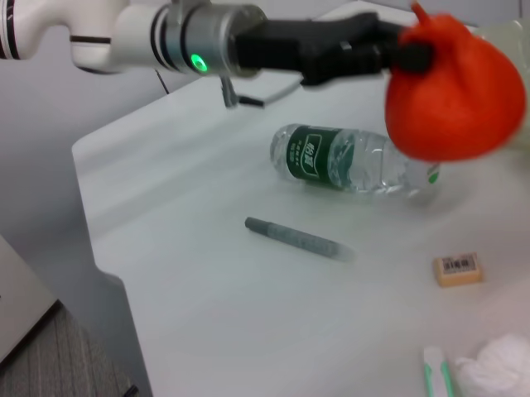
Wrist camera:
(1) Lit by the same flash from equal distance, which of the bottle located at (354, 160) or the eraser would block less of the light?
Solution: the eraser
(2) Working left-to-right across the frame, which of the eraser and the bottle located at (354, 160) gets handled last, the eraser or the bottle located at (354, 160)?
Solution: the eraser
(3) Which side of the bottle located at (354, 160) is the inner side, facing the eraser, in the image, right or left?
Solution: right
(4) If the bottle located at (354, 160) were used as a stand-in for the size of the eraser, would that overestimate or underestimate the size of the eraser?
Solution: overestimate
